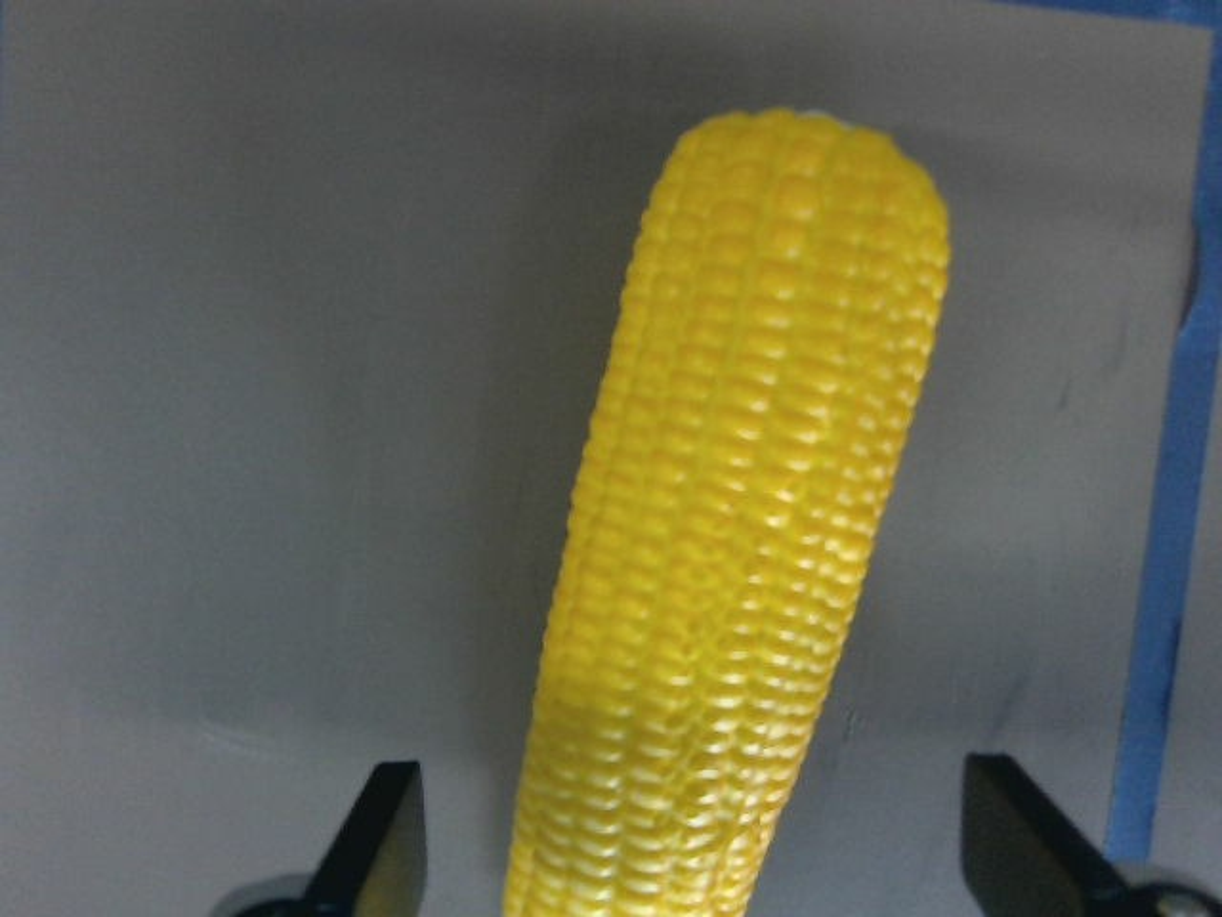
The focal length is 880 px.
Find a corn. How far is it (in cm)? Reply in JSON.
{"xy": [783, 300], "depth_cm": 12.7}
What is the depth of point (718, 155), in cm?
13.1
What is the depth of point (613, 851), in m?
0.136
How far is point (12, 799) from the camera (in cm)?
17.1
